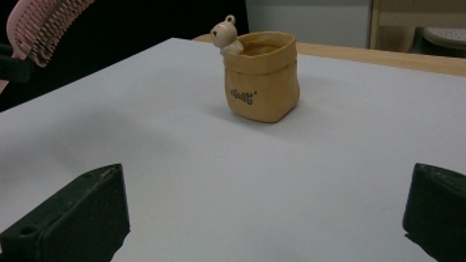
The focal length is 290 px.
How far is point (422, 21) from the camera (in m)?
1.21
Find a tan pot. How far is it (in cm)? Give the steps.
Pixel: (261, 85)
Edge pixels: (226, 78), (297, 75)
Span in the image = sqrt((297 - 226)^2 + (78 - 75)^2) = 71 px
True span ≈ 7.4 cm
Depth = focal length * true span / span in the image = 290 * 7.4 / 71 = 30.2 cm
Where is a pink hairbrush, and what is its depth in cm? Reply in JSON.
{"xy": [42, 17], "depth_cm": 26.7}
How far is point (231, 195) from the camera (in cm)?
23.9
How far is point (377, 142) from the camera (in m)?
0.26
